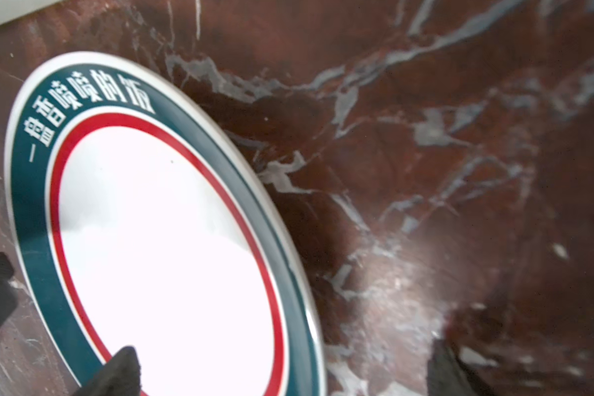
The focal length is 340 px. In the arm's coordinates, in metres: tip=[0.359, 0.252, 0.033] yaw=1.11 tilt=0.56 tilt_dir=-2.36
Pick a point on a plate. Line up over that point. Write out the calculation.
Plate: at (158, 256)
Where the gripper would land: (297, 341)
Error right in the image ≈ -0.072 m
Error up in the image ≈ 0.001 m
Image right, in the arm's axes = (cos(yaw), sin(yaw)) = (cos(1.11), sin(1.11)) = (0.445, 0.896)
Image up, in the arm's axes = (-sin(yaw), cos(yaw)) = (-0.896, 0.445)
Move = error right × image right + error up × image up = -0.072 × (0.445, 0.896) + 0.001 × (-0.896, 0.445) = (-0.033, -0.064) m
Target = tip + move = (0.359, 0.252) + (-0.033, -0.064) = (0.326, 0.188) m
Length of the move = √((-0.033)² + (-0.064)²) = 0.072 m
Already lined up (within 0.02 m)? 0.072 ≥ 0.02, so no
